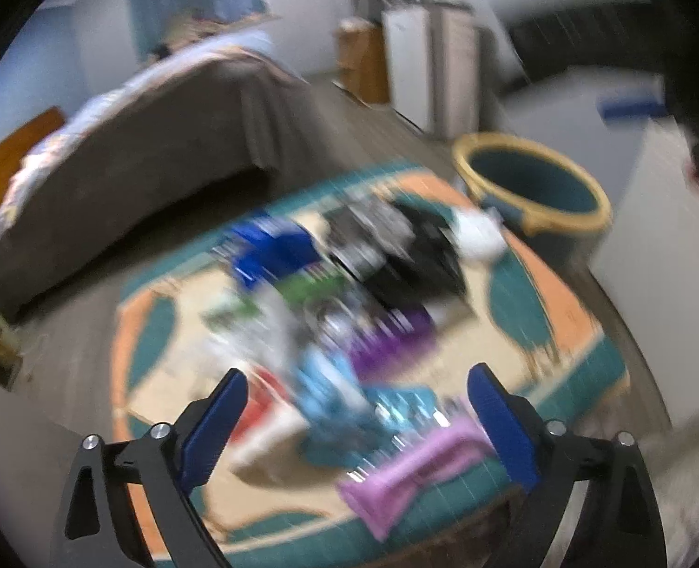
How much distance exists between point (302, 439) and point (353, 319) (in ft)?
0.398

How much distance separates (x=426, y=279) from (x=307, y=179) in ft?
2.642

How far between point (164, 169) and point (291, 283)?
0.722 metres

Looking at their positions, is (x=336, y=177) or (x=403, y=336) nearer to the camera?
(x=403, y=336)

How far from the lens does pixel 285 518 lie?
0.517 ft

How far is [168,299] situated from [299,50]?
3197 mm

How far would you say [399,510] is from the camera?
148 mm

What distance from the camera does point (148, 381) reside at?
0.808ft

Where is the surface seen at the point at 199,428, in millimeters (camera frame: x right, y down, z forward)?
(-47, 44, 71)

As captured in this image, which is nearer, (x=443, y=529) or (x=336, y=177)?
(x=443, y=529)

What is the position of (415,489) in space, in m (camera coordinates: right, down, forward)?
(0.045, 0.144, 0.159)

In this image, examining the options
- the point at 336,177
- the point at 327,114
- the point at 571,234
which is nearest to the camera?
the point at 571,234

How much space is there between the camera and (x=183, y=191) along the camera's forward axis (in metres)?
0.720

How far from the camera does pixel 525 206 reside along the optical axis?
28.6 cm

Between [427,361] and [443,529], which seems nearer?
[443,529]

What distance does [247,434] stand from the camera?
0.563 feet

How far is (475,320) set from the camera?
243 millimetres

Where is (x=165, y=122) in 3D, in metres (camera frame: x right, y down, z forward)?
(-0.508, -0.444, 0.571)

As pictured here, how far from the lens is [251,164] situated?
71.8cm

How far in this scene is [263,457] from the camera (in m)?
0.164

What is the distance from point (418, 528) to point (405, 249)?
22.2cm

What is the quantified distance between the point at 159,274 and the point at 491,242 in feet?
1.402

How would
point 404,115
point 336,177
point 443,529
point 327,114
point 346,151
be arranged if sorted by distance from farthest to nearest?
point 327,114 → point 404,115 → point 346,151 → point 336,177 → point 443,529
